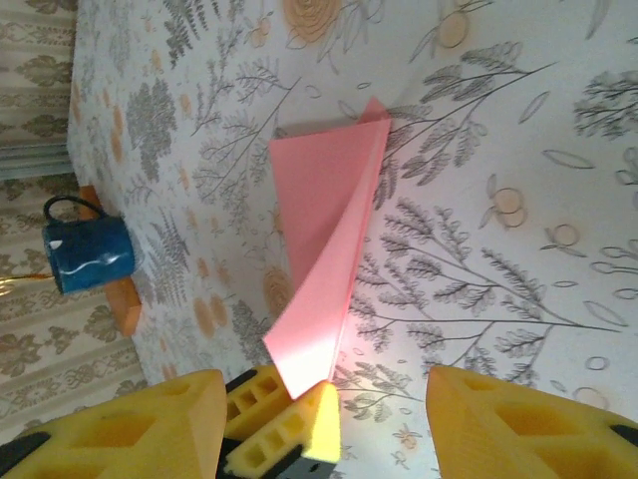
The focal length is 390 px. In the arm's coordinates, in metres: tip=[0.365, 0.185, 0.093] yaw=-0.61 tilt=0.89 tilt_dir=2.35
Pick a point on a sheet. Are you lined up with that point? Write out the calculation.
Sheet: at (496, 269)
Spot straight below the gripper: (492, 293)
Offset right in the picture ≈ 0.000 m
Offset up in the picture ≈ 0.010 m
Picture right, in the arm's axes = (cos(yaw), sin(yaw)) = (cos(-0.61), sin(-0.61)) = (0.820, -0.573)
Picture up, in the arm's axes = (-sin(yaw), cos(yaw)) = (0.573, 0.820)
Move = offset right × picture right + offset up × picture up = 0.000 × (0.820, -0.573) + 0.010 × (0.573, 0.820) = (0.006, 0.008) m
Goal = tip + move = (0.365, 0.185) + (0.006, 0.008) = (0.371, 0.193) m
Distance to move = √(0.006² + 0.008²) = 0.010 m
Lined up (within 0.02 m)? 0.010 < 0.02, so yes
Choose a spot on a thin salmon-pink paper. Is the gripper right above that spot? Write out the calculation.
Thin salmon-pink paper: at (326, 172)
Spot straight below the gripper: (492, 293)
Offset right in the picture ≈ -0.085 m
Offset up in the picture ≈ 0.037 m
Picture right, in the arm's axes = (cos(yaw), sin(yaw)) = (cos(-0.61), sin(-0.61)) = (0.820, -0.573)
Picture up, in the arm's axes = (-sin(yaw), cos(yaw)) = (0.573, 0.820)
Move = offset right × picture right + offset up × picture up = -0.085 × (0.820, -0.573) + 0.037 × (0.573, 0.820) = (-0.048, 0.079) m
Goal = tip + move = (0.365, 0.185) + (-0.048, 0.079) = (0.317, 0.264) m
Distance to move = √((-0.048)² + 0.079²) = 0.092 m
Lined up (within 0.02 m)? 0.092 ≥ 0.02, so no
